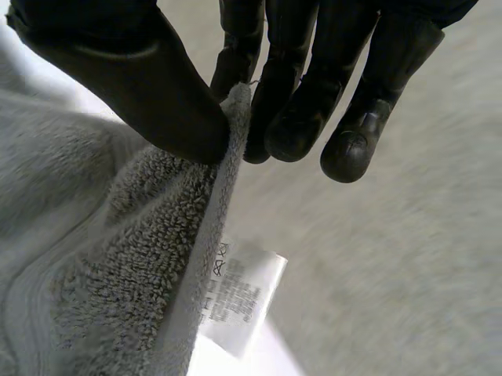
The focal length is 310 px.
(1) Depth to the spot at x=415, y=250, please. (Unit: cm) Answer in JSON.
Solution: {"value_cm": 56.6}
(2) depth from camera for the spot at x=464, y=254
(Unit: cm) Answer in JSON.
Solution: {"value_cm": 54.0}
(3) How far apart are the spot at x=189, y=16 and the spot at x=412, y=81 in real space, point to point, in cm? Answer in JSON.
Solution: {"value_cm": 53.9}
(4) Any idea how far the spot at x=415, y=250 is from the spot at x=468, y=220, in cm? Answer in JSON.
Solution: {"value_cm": 10.4}
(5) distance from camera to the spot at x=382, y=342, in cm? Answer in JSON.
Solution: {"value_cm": 57.6}
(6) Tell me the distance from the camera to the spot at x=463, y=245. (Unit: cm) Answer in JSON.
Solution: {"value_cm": 54.1}
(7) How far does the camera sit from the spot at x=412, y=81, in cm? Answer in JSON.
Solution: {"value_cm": 58.3}
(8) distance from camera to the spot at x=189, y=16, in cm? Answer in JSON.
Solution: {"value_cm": 76.1}
